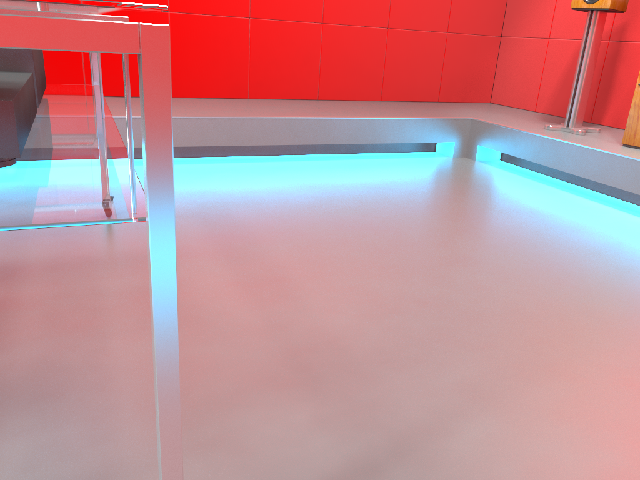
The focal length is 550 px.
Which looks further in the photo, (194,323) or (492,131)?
(492,131)

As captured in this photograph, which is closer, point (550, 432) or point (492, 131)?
point (550, 432)

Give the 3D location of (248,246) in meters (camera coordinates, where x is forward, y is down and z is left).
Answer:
(1.85, 0.02, 0.24)

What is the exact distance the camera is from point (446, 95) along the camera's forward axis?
4.26 m

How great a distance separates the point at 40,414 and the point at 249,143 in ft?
6.98

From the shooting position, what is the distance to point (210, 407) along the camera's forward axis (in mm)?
1051

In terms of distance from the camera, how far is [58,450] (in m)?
0.92

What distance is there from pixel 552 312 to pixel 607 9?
2078mm

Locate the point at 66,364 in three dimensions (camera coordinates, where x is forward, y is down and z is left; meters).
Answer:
(1.15, 0.26, 0.53)

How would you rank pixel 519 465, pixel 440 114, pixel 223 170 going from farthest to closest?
pixel 440 114 > pixel 223 170 > pixel 519 465

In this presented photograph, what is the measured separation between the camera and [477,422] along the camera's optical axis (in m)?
1.06

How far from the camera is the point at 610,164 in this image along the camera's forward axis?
258 centimetres

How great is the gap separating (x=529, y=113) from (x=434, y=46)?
0.84 metres

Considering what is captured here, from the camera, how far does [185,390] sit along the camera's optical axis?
1.10m

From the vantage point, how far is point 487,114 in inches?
145

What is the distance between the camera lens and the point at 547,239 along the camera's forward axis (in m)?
2.11

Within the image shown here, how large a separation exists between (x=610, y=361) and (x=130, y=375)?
1082mm

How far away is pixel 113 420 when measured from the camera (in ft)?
3.29

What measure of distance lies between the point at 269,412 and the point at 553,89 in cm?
356

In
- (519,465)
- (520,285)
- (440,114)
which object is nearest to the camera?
(519,465)

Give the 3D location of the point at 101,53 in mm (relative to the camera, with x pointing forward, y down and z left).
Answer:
(3257, -1096, 1283)

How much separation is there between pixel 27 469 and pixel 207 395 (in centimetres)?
32

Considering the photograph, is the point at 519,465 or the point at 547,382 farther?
the point at 547,382
